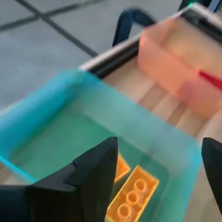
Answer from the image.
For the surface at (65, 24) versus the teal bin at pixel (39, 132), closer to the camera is the teal bin at pixel (39, 132).
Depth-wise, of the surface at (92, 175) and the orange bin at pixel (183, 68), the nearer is the surface at (92, 175).
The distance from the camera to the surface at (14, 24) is 1773 millimetres.
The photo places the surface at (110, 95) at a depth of 248 millimetres.
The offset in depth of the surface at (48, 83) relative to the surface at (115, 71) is -121 millimetres.
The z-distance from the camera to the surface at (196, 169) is 195 millimetres.
